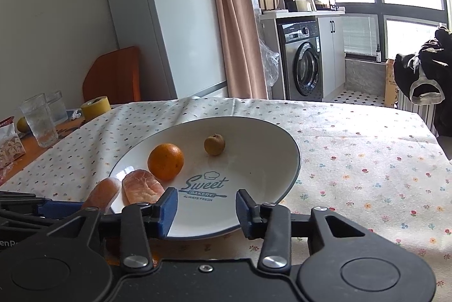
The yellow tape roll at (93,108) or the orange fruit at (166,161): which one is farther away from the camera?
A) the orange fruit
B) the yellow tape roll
B
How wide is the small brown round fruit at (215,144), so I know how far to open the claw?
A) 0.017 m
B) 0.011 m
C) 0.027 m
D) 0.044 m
C
